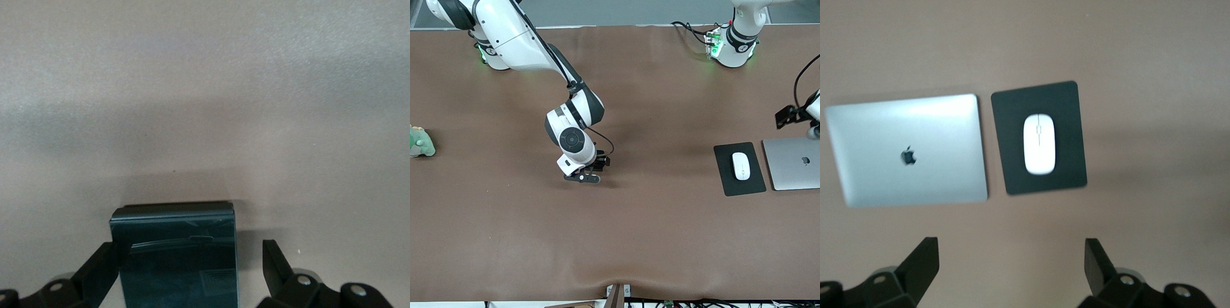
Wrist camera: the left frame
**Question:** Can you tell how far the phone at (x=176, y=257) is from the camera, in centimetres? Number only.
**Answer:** 14

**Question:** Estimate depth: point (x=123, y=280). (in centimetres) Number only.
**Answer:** 14

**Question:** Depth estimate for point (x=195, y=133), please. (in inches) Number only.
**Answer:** 6

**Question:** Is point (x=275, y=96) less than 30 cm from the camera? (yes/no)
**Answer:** yes

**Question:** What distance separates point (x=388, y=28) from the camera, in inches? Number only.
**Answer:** 5

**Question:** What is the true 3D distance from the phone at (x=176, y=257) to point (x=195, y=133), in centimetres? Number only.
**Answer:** 7

